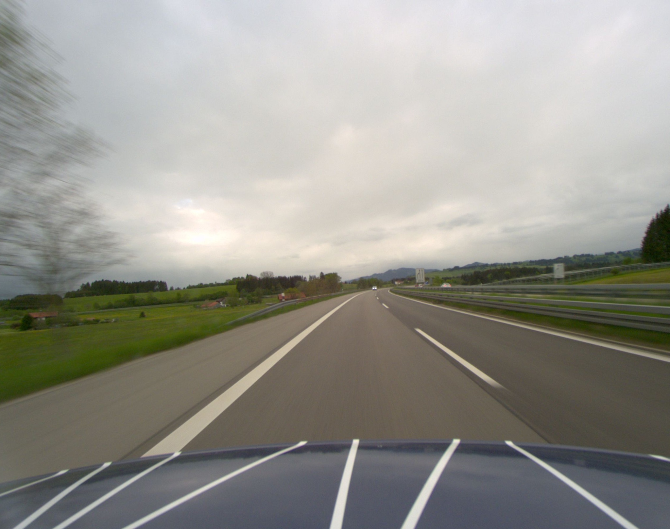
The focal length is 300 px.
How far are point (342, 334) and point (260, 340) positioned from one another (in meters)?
2.81

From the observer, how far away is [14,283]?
11.2 meters

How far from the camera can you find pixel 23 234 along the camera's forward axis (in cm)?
1111

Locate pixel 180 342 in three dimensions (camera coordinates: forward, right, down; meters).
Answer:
(9.00, -4.52, 2.32)

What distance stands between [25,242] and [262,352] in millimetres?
10175

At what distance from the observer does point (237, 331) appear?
11.5 meters

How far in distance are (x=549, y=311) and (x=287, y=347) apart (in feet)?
29.1

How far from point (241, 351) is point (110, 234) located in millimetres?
8928

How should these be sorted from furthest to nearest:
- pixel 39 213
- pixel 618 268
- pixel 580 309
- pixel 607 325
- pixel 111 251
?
pixel 618 268, pixel 111 251, pixel 39 213, pixel 580 309, pixel 607 325

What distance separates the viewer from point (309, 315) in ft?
61.2

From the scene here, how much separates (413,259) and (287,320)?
1160 inches

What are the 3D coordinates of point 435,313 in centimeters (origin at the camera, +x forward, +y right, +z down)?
(1630, 576, 281)

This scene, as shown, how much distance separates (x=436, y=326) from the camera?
11.1m

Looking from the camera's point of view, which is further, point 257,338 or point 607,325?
point 257,338

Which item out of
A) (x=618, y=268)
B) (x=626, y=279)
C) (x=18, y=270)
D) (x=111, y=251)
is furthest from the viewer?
(x=618, y=268)

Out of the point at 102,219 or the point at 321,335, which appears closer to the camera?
the point at 321,335

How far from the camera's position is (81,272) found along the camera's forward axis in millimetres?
11499

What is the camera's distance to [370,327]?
11.4 m

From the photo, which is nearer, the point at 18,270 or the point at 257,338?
the point at 257,338

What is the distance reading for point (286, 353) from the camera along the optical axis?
7649mm

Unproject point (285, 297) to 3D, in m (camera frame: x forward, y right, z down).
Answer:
(21.90, -3.49, 2.47)

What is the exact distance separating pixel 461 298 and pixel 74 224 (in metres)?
19.9

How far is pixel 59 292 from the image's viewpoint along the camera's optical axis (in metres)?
11.3
